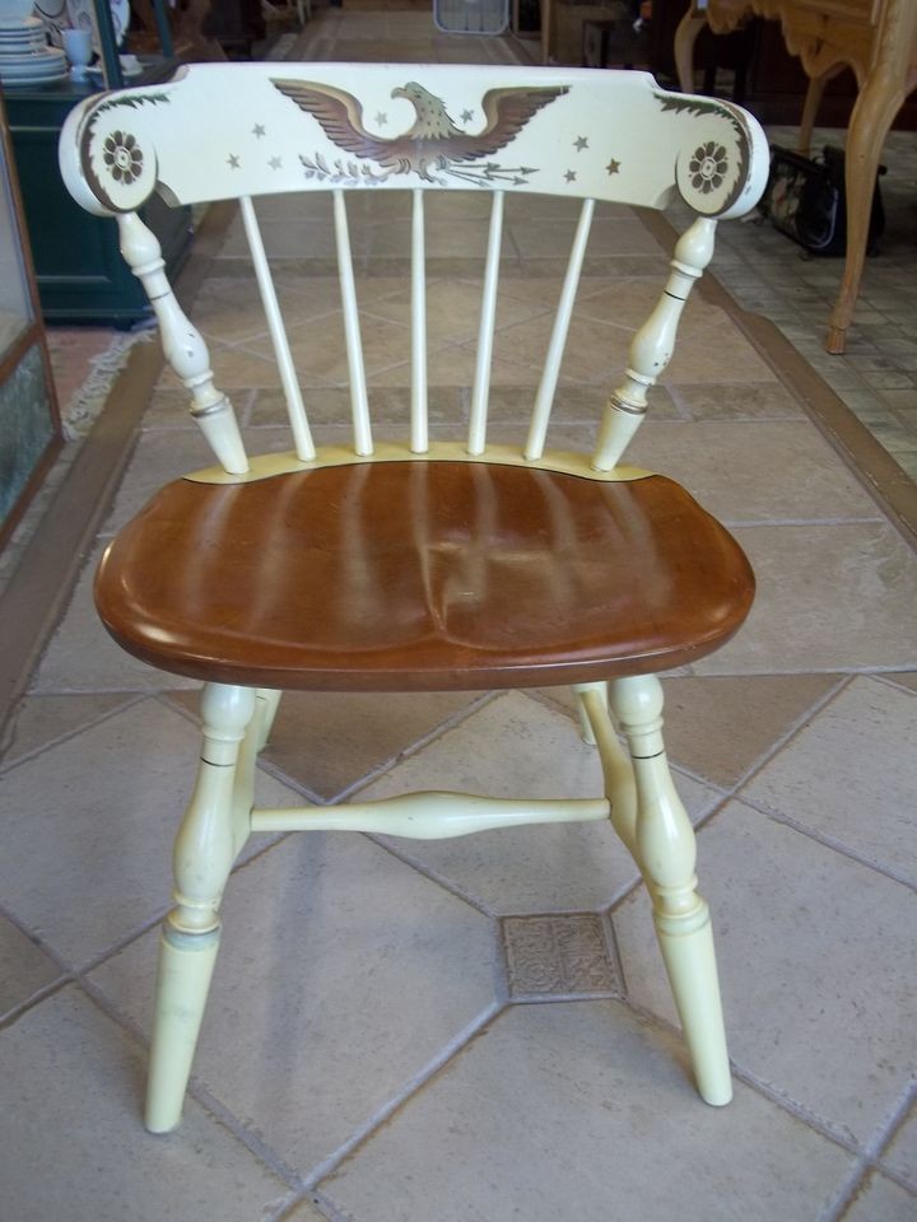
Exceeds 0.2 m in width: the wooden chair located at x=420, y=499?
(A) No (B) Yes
B
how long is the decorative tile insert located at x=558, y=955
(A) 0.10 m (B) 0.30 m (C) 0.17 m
A
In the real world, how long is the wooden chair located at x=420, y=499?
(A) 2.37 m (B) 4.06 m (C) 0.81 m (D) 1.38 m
C
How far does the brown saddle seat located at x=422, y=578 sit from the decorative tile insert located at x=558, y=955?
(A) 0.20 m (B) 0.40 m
B
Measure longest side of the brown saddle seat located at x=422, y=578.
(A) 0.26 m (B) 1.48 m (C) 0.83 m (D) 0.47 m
D
